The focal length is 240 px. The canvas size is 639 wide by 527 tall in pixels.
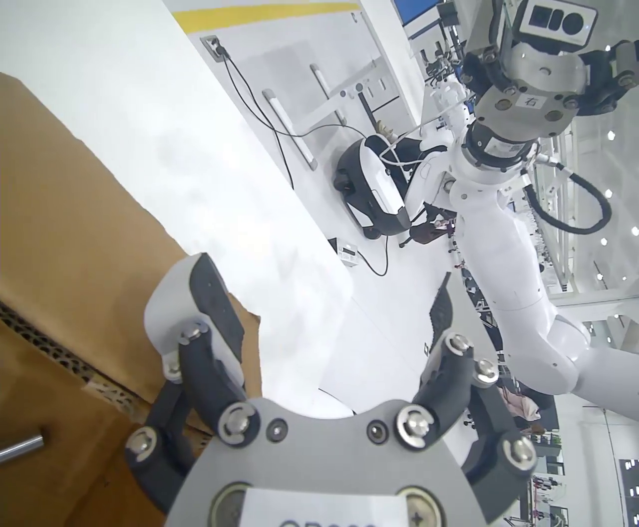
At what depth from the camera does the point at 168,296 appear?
83mm

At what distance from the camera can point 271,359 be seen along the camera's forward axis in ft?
1.044

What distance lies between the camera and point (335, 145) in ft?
5.855

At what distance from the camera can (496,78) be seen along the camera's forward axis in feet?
0.512

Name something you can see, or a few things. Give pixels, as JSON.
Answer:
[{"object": "metal rod", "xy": [19, 446]}]

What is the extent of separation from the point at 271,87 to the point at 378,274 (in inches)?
58.72

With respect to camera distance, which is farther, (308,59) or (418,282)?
(418,282)

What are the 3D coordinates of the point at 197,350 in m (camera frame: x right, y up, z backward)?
(-0.040, -0.027, -0.073)

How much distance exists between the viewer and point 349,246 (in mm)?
1577

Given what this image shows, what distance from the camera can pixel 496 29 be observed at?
5.24 inches

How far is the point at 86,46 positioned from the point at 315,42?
232.7 cm

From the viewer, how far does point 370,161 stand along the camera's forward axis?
1.534m

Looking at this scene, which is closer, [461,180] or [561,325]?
[461,180]

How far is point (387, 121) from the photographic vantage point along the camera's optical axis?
2.414 metres

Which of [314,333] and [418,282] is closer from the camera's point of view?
[314,333]

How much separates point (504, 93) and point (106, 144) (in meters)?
0.337

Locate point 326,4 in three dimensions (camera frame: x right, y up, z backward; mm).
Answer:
(-2, 2553, -2173)

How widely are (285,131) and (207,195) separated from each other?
1.325 metres
